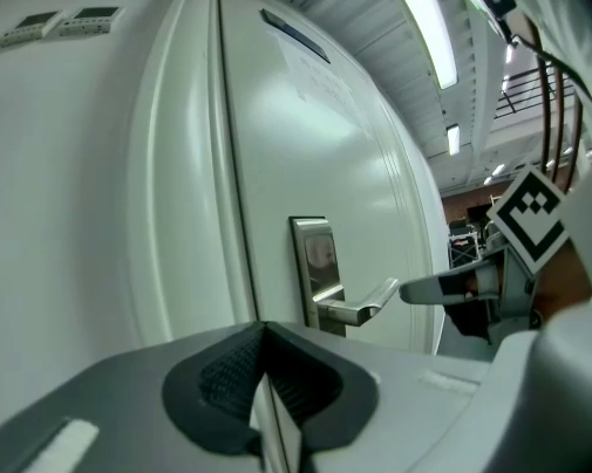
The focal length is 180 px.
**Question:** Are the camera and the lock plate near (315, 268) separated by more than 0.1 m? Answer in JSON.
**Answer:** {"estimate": true}

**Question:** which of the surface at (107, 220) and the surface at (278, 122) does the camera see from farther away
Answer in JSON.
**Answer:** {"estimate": "surface at (278, 122)"}

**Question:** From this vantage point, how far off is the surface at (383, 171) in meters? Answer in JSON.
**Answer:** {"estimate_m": 0.53}

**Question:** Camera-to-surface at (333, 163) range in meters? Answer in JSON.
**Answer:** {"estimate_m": 0.31}

